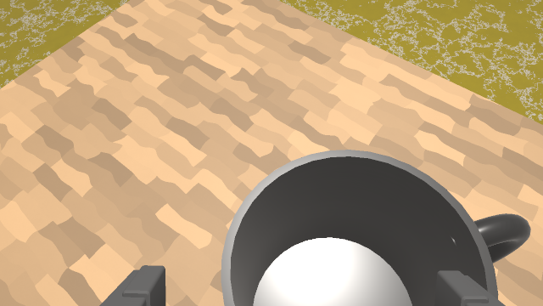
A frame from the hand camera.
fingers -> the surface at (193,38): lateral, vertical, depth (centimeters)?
Left 6.8 cm, up 9.8 cm, forward 22.0 cm

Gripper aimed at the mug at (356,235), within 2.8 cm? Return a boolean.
False

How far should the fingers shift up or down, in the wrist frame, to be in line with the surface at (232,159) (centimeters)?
Up 1.5 cm

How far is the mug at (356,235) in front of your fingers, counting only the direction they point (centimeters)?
9.6 cm

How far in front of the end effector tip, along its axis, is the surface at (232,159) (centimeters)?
14.6 cm

